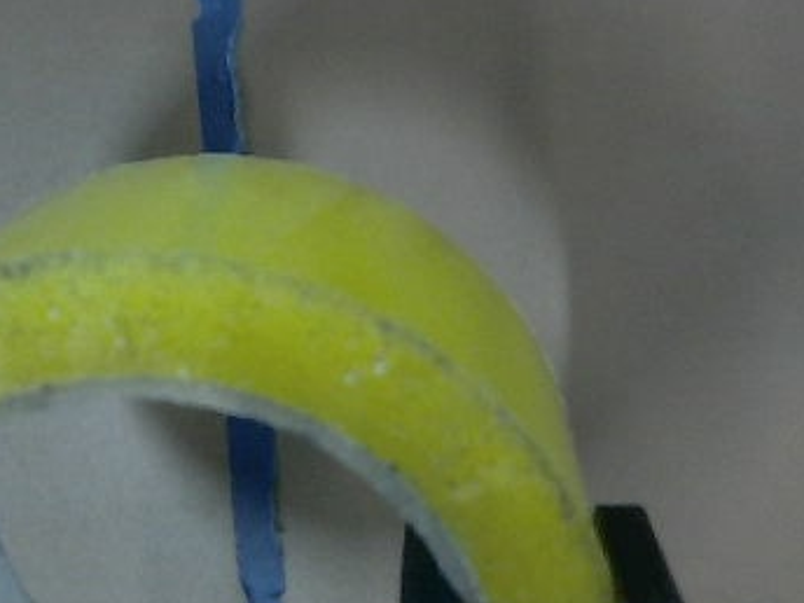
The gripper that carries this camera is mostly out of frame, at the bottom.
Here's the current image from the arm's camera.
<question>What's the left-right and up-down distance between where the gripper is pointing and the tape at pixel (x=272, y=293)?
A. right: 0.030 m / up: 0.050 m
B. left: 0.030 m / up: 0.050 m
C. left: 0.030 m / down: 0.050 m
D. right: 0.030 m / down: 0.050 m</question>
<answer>B</answer>
